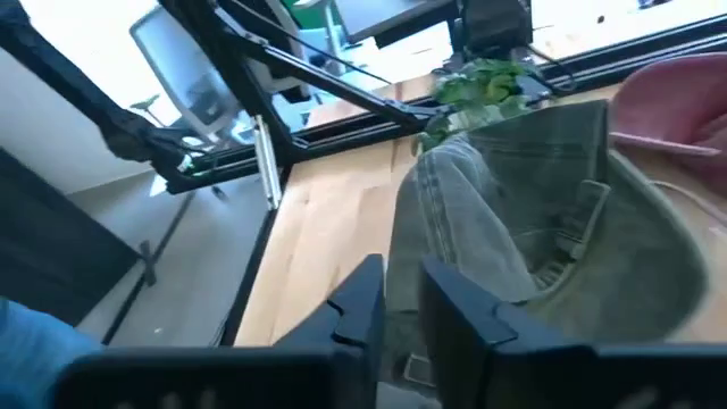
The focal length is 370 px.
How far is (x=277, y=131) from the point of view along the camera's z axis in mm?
632

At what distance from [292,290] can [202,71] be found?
7.318 ft

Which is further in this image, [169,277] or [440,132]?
[169,277]

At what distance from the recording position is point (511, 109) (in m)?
0.410

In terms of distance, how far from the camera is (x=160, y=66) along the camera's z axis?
6.628ft

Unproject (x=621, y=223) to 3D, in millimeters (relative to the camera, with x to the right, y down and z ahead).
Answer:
(173, 12, 252)

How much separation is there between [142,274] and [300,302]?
2261mm

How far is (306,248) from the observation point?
20.18 inches

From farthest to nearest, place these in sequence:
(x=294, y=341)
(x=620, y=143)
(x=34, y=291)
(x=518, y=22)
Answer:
(x=34, y=291), (x=518, y=22), (x=620, y=143), (x=294, y=341)

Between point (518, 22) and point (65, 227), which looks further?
point (65, 227)

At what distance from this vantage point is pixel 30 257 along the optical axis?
1843 mm

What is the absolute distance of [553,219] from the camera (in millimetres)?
275

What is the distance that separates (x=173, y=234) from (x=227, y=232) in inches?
19.63

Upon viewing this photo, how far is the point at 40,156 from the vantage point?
3023mm

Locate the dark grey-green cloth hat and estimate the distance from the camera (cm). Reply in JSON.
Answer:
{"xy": [534, 216], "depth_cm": 28.1}

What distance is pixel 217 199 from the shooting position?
102.74 inches

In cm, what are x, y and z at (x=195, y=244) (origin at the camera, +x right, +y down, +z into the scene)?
(-109.4, 24.2, 229.5)

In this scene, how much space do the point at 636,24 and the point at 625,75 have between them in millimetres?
159
